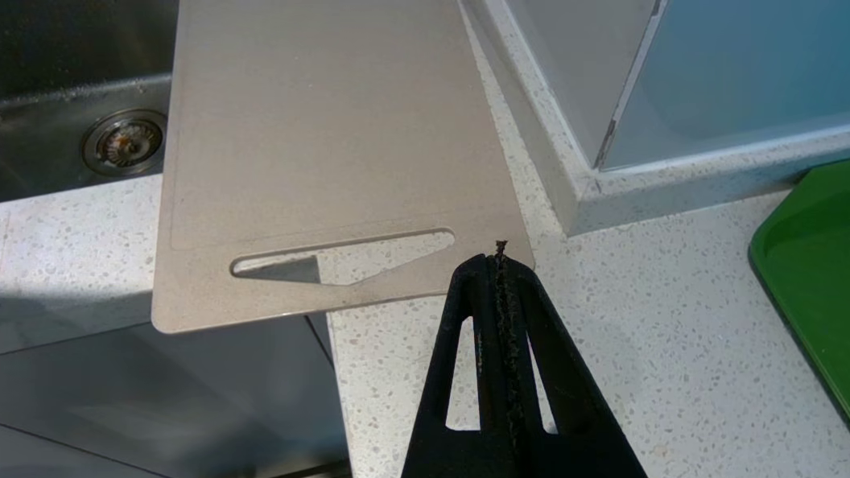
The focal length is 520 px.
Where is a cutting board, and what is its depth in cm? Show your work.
Position in the image: (336, 151)
Edge pixels: (165, 168), (493, 120)
Apparent span = sqrt((493 - 165)**2 + (168 - 120)**2) = 331 px
Actual span ~ 23.5 cm
Distance from the camera = focal length * actual span / apparent span = 520 * 23.5 / 331 = 36.9 cm
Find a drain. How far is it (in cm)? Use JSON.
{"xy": [121, 147], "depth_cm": 66.1}
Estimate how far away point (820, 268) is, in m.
0.32
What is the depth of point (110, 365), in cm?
40.0
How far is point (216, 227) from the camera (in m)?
0.34
